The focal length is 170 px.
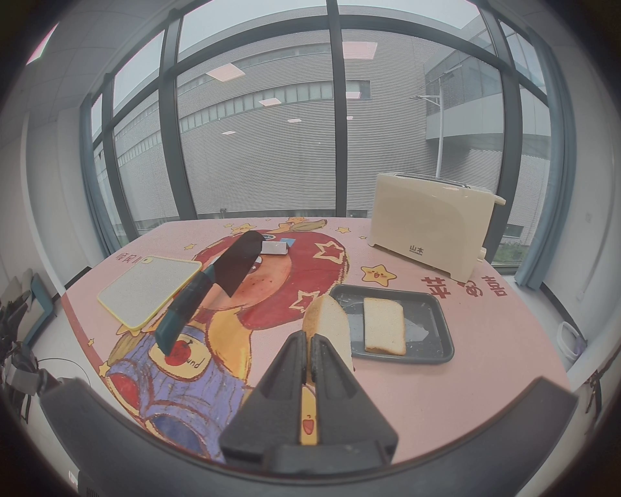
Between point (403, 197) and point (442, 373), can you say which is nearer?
point (442, 373)

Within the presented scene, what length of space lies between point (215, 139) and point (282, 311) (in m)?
1.581

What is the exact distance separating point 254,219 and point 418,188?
52.6cm

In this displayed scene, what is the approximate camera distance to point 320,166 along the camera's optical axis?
3.880 ft

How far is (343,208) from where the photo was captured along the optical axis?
1.162m

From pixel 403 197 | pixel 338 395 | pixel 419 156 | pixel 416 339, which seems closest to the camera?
pixel 338 395

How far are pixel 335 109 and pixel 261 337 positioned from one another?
1.198 m

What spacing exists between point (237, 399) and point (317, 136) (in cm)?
135.9

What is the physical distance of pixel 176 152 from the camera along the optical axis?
1.180 meters

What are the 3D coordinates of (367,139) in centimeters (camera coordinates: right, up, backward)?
(38.7, 74.8, -99.1)

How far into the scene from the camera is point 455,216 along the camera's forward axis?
223 mm

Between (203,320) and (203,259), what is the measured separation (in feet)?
0.646

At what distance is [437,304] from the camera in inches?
7.86

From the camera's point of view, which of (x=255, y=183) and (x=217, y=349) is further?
(x=255, y=183)

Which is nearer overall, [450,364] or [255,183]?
[450,364]

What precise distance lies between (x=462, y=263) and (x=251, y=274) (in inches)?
15.31

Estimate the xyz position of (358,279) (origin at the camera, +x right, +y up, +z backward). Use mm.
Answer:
(83, -51, -284)

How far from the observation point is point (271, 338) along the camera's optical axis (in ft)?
0.625

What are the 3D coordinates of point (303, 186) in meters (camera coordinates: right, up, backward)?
(-0.052, 0.490, -1.278)

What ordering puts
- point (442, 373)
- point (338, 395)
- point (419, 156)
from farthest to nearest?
1. point (419, 156)
2. point (442, 373)
3. point (338, 395)

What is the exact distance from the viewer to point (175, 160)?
1198mm

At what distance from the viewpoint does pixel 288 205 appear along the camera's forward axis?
1.377 metres

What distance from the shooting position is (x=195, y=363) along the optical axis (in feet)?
0.501
